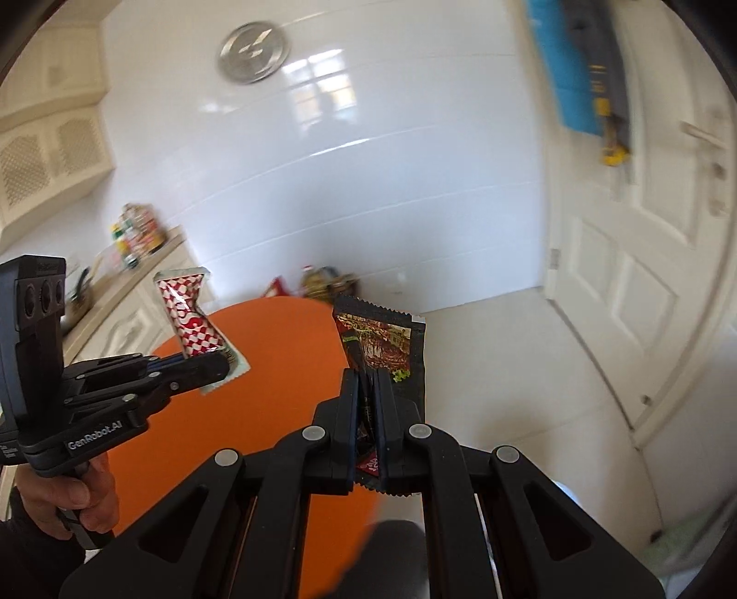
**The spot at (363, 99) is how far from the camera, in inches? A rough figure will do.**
It's 35 in away.

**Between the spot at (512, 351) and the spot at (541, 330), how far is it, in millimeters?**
My estimate is 208 mm.

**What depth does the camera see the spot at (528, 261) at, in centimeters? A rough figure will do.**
The camera is 131 cm from the spot at (528, 261).

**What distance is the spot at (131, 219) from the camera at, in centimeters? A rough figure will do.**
It's 98 cm away.

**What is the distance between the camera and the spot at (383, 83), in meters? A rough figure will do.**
It's roughly 0.86 m from the lens.

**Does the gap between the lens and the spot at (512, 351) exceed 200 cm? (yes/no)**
No

